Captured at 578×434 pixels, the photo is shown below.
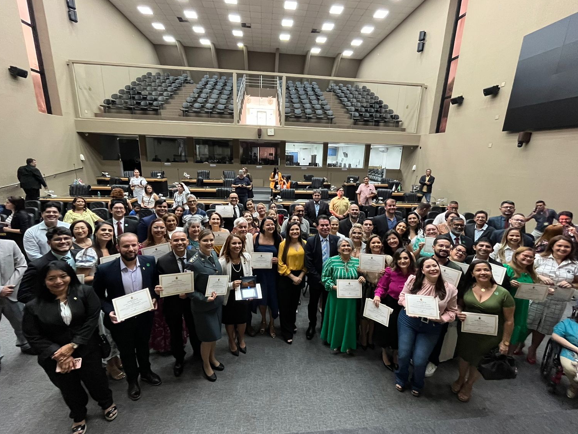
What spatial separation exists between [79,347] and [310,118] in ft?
40.9

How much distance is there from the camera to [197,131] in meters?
12.0

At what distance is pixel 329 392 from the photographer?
9.73ft

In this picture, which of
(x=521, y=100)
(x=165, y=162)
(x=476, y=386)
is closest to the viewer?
(x=476, y=386)

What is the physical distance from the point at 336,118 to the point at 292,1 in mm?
6447

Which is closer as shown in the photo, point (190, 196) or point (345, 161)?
point (190, 196)

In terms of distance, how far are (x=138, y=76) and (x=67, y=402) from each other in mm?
13677

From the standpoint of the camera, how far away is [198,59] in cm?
2075

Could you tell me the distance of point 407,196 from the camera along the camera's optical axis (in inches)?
400

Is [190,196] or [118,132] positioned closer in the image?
[190,196]

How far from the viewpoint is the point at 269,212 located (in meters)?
5.46

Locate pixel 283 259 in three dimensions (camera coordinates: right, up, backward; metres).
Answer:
(-0.08, -0.60, -3.64)

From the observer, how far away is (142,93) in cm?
1238

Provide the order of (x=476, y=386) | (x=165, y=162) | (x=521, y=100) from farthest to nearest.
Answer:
(x=165, y=162) → (x=521, y=100) → (x=476, y=386)

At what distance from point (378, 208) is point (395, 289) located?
17.2 ft

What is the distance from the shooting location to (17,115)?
28.6 feet

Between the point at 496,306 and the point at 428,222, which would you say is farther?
the point at 428,222

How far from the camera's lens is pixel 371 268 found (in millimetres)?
3233

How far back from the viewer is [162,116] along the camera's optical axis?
1205 cm

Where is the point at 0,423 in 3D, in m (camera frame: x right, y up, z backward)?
(-2.80, -2.01, -2.52)

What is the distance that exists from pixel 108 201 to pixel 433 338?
27.4 feet

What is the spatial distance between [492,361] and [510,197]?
7.45 meters

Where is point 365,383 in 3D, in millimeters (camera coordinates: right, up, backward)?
(915, -1999, -3107)
